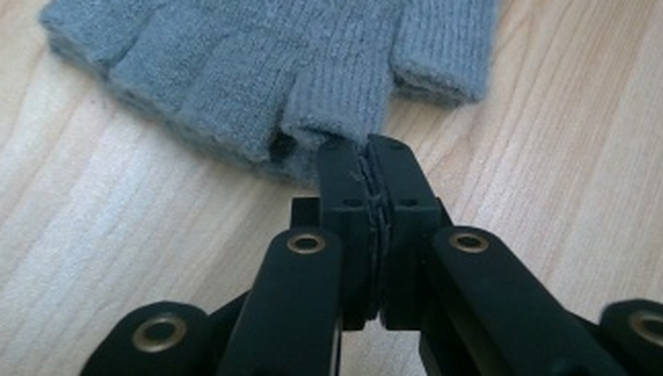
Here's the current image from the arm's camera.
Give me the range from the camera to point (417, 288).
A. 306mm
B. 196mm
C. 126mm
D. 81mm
D
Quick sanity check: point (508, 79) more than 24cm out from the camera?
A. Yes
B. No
B
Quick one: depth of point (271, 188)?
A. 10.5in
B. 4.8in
B
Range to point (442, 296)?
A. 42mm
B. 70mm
B
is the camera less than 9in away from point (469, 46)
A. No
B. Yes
B
